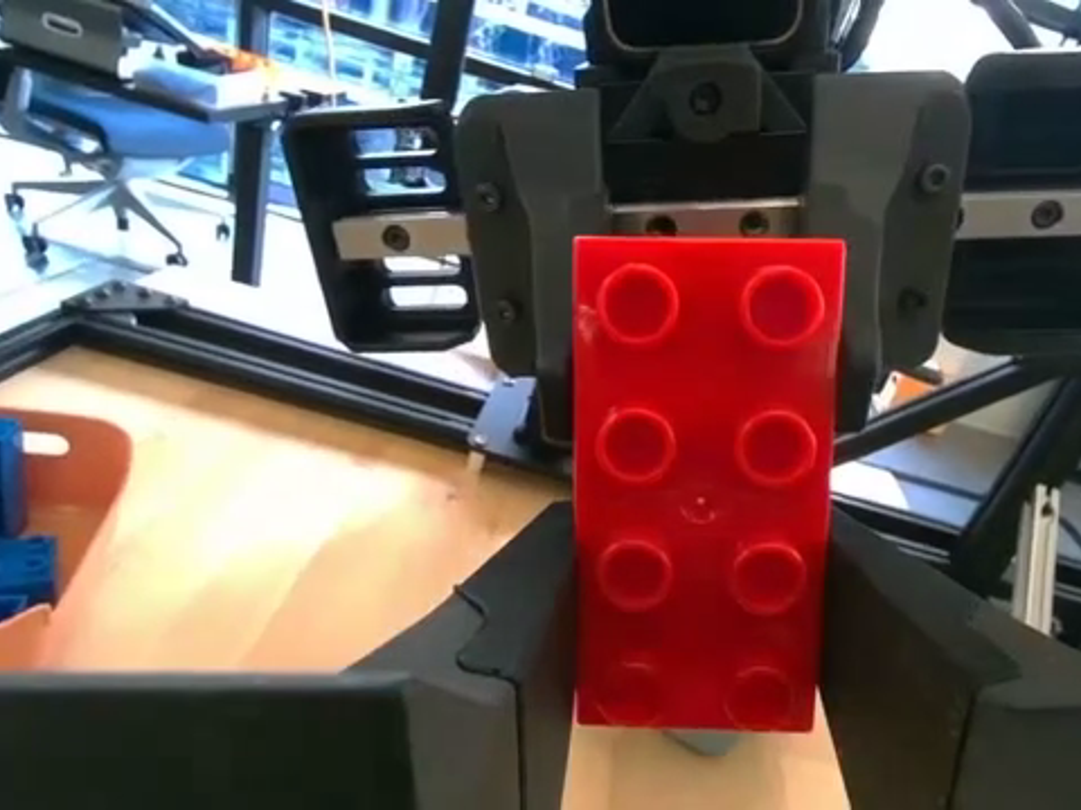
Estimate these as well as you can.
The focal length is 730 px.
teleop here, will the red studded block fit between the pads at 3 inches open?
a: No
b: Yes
b

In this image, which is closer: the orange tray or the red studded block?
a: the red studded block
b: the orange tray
a

